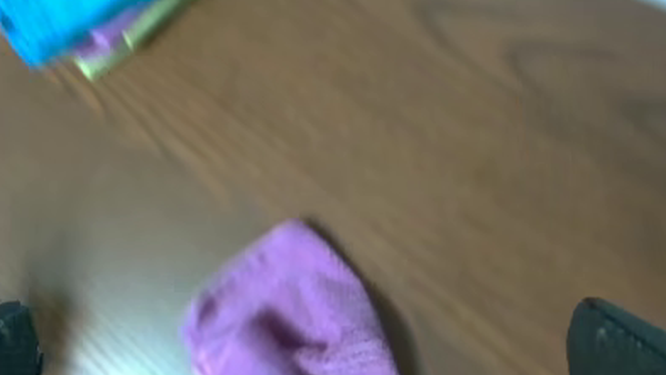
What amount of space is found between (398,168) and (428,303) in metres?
0.113

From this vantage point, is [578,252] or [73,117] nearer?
[578,252]

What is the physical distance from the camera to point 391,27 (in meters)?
0.511

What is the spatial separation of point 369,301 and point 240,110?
20.5 centimetres

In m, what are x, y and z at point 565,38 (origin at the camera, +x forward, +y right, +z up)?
(0.493, 0.207, 0.134)

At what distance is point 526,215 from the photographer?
458mm

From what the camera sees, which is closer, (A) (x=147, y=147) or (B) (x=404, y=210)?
(B) (x=404, y=210)

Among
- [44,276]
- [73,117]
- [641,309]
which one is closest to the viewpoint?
[641,309]

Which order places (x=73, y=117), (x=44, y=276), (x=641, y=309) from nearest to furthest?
(x=641, y=309) → (x=44, y=276) → (x=73, y=117)

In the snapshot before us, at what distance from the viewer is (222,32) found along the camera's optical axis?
52.6 cm

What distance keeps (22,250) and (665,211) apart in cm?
54.6

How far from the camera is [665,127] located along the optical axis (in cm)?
46.6

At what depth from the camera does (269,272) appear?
0.458 m

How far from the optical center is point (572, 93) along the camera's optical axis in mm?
480

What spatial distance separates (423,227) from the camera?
0.463 metres

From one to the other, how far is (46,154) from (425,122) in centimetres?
35.8

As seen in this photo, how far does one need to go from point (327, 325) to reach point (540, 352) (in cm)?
16.0

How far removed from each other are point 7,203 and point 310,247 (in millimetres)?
294

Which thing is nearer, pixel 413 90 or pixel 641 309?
pixel 641 309

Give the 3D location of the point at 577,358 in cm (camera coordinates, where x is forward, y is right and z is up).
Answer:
(9.9, 4.2, -2.9)

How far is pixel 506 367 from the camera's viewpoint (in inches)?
17.03

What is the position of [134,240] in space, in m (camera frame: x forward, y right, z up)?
(0.480, -0.177, -0.047)

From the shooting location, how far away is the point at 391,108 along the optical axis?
1.610 ft
